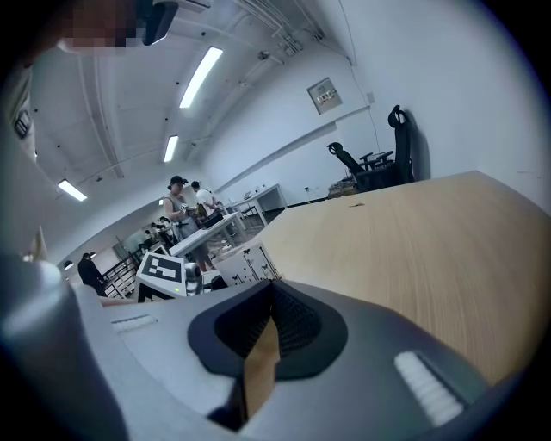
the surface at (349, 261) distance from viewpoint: 0.24 m
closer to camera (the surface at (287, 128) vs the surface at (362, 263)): the surface at (362, 263)
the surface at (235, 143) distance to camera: 3.37 m
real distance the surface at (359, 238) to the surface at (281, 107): 3.05 m
